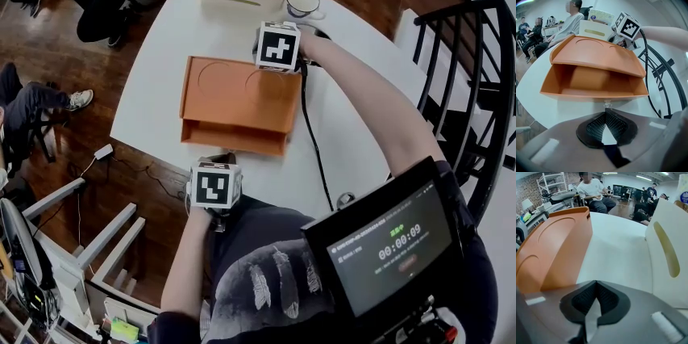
Q: I want to know how far the spot at pixel column 645, row 286 is from the camera. [centimeters]
A: 10.3
Q: Distance of the lid @ column 555, row 248 from the lens in centimeters?
A: 8.3
Q: Need to know how much deeper the spot at pixel column 629, row 218 is than the spot at pixel column 597, row 260. [centimeters]
A: 157.0
